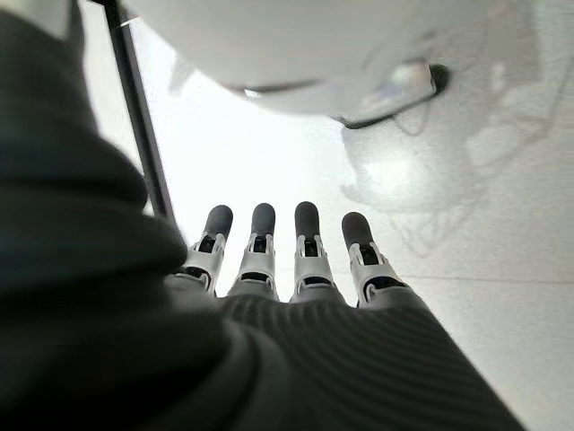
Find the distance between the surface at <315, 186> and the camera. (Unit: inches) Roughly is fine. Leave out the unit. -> 24
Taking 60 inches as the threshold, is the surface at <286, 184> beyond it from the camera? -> No
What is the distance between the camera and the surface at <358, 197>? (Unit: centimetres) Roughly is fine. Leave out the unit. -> 59
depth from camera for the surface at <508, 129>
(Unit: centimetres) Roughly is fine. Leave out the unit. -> 46
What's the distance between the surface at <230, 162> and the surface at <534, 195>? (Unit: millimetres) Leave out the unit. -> 621
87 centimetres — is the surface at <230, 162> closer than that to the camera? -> Yes
